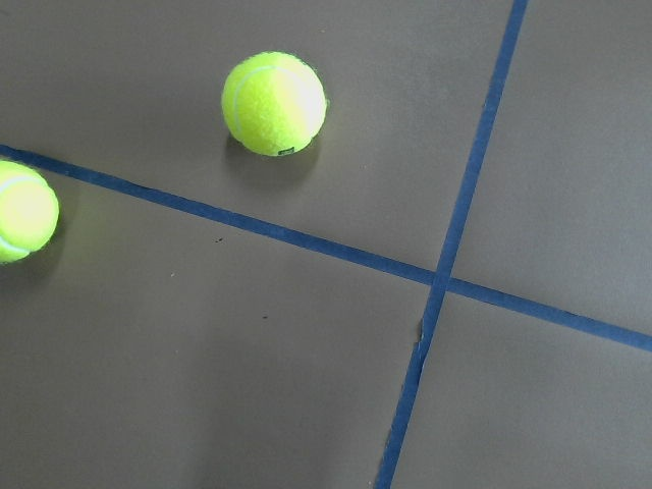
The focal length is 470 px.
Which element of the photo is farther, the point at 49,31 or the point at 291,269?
the point at 49,31

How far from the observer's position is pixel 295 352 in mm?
326

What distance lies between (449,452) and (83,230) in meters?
0.30

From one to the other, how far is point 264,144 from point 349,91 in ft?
0.29

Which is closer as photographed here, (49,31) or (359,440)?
(359,440)

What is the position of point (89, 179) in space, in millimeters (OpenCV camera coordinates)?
(-179, -48, 354)

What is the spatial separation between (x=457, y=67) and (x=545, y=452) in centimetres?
27.2

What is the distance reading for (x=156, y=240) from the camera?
1.129ft

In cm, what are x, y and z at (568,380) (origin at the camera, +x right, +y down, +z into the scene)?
(16.0, 9.1, 31.2)

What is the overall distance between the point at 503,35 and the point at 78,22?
1.078 feet

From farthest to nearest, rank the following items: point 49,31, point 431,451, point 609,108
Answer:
1. point 49,31
2. point 609,108
3. point 431,451

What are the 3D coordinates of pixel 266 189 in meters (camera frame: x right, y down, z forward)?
(-0.044, -0.039, 0.343)

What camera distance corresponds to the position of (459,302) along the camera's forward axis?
1.061 ft

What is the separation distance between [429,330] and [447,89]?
174mm

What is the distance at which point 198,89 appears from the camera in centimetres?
35.8

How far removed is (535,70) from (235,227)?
0.24 m

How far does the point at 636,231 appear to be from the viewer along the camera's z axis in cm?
32.1

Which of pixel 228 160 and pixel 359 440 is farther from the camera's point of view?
pixel 228 160

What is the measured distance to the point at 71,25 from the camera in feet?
1.22

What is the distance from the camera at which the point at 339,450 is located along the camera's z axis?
1.037 ft

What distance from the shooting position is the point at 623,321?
314mm

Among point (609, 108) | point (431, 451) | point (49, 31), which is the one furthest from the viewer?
point (49, 31)

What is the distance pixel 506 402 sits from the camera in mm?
313
